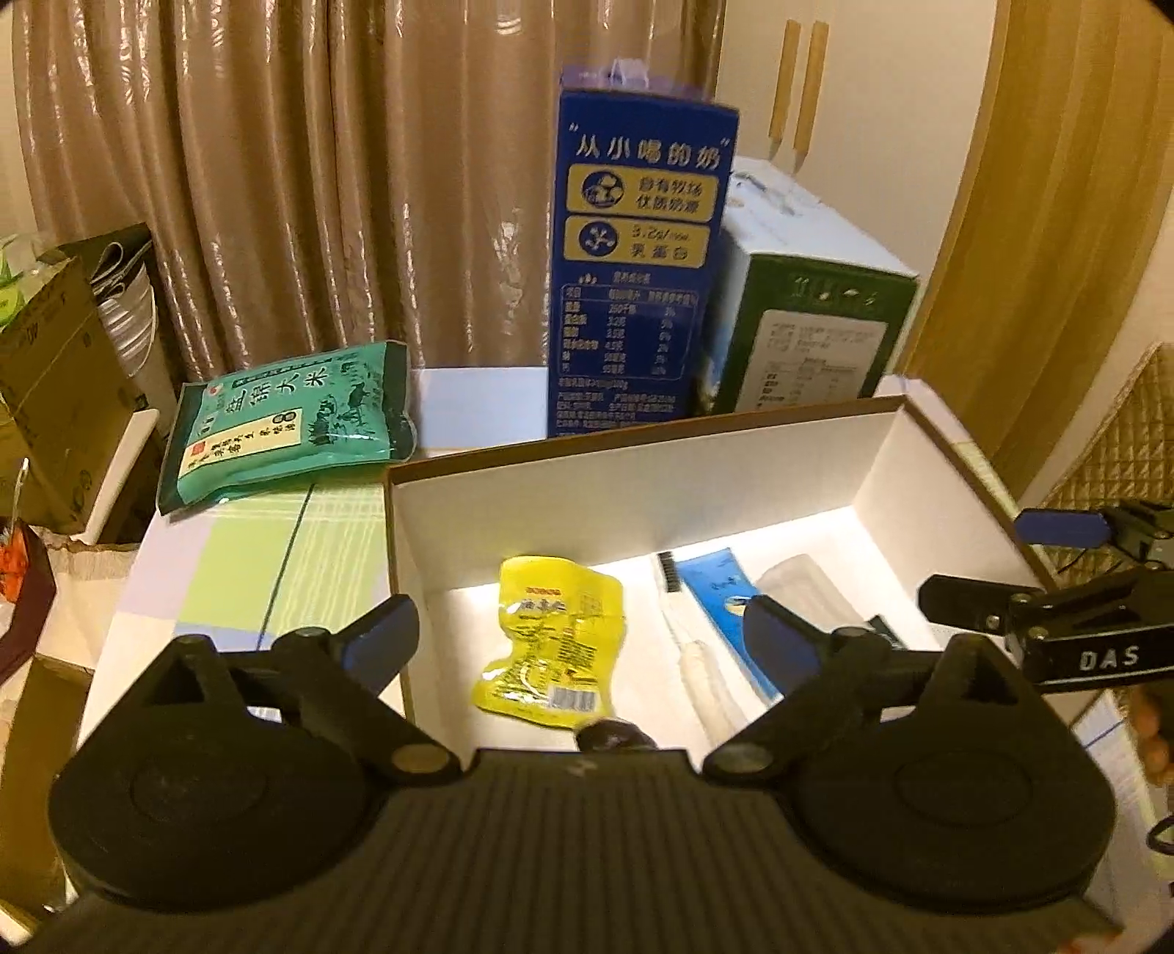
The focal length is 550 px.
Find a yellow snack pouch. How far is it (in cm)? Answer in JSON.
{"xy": [551, 639], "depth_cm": 30.6}
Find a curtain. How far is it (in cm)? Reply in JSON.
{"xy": [294, 147], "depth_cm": 95.3}
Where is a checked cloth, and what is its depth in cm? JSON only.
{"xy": [243, 573], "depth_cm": 33.3}
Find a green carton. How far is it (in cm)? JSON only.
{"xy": [808, 338], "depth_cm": 31.4}
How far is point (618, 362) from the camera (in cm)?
33.1
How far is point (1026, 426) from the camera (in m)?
0.676
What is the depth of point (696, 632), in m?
0.332
